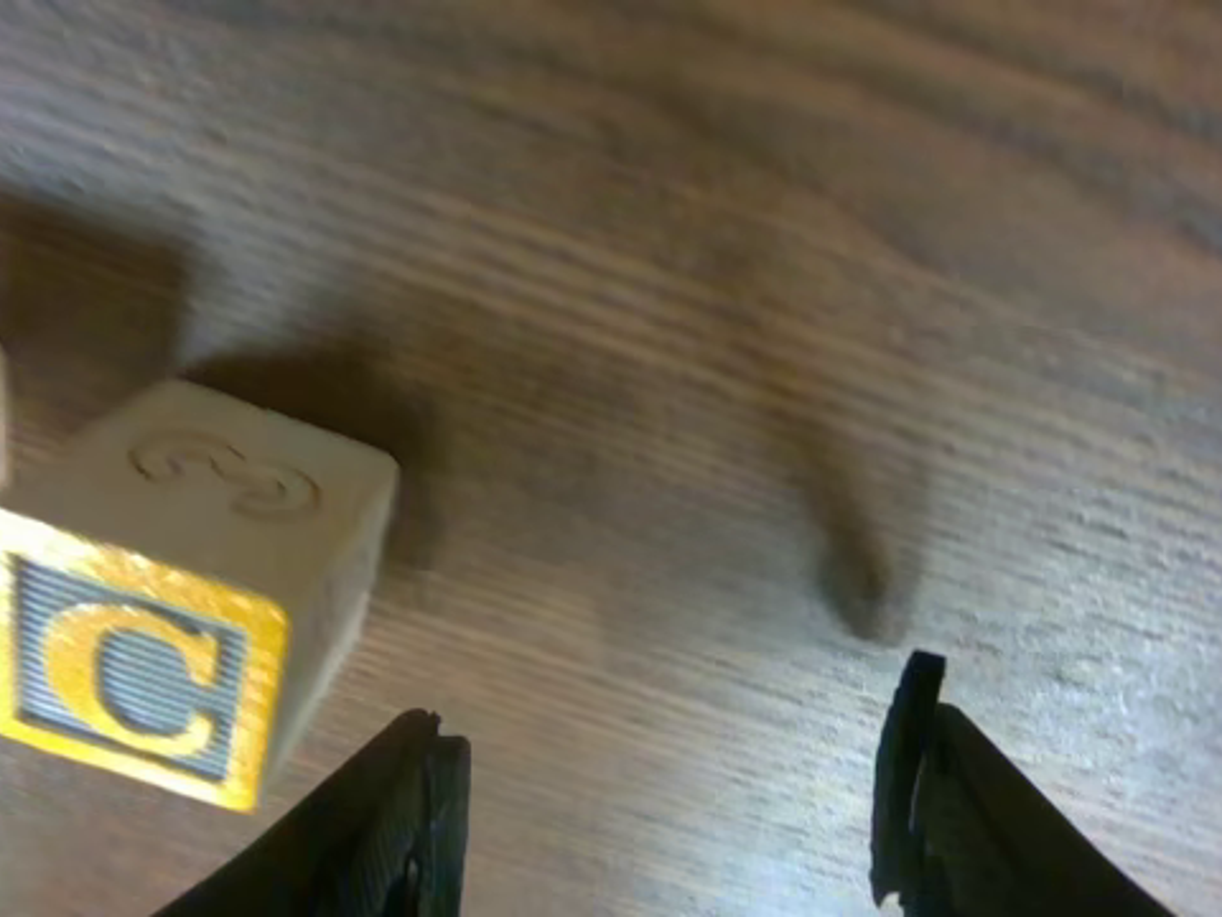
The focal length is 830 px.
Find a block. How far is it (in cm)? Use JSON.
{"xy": [171, 559], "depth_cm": 7.6}
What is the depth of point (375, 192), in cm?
8.5
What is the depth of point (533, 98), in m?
0.079
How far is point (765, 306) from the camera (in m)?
0.087
